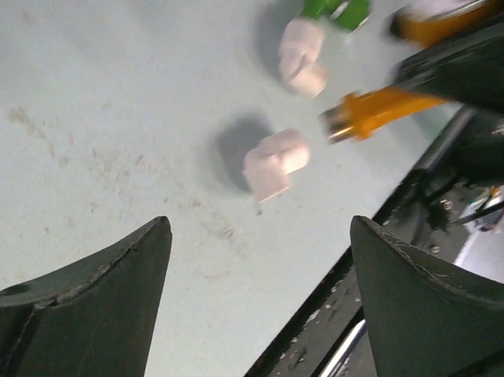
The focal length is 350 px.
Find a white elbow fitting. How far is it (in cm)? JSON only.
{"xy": [280, 156], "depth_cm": 29.8}
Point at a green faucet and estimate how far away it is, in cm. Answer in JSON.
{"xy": [332, 2], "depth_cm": 35.1}
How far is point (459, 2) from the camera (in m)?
0.137
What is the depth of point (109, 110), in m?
0.267
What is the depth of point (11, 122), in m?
0.236
